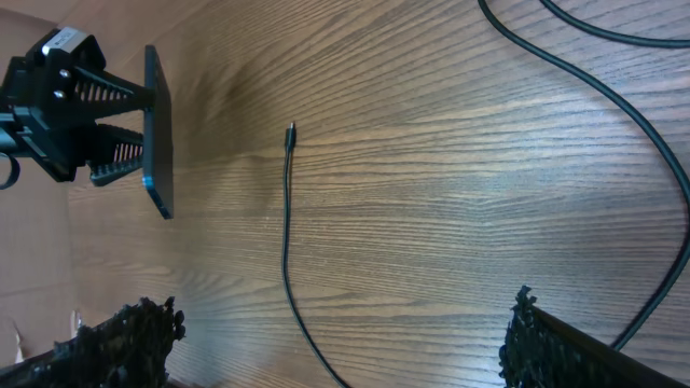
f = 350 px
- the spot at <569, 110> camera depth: 10in
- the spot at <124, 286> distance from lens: 27in
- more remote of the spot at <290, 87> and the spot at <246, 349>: the spot at <246, 349>
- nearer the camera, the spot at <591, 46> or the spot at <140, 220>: the spot at <591, 46>
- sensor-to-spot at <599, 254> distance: 9in
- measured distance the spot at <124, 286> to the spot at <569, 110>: 31in
